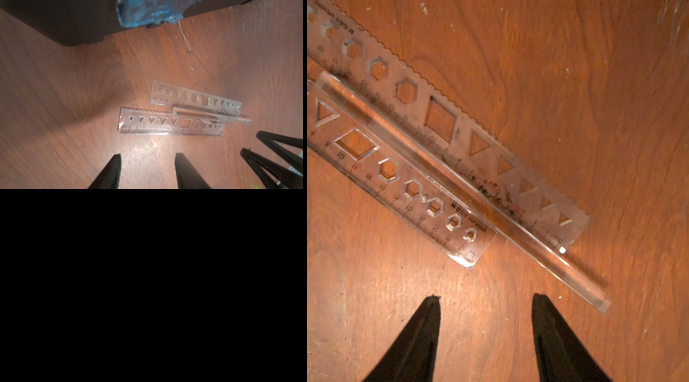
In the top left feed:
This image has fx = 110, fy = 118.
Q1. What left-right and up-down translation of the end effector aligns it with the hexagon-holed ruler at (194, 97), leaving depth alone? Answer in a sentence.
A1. I'd say 7.7 cm right and 0.4 cm up.

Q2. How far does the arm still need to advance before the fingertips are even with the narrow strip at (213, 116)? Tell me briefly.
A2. Looks like 10.1 cm.

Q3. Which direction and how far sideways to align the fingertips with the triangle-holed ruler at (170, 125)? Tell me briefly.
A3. Approximately 3.3 cm right.

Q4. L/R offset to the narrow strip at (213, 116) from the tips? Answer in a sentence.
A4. My estimate is 12.2 cm right.

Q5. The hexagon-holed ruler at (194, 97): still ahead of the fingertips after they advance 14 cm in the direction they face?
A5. no

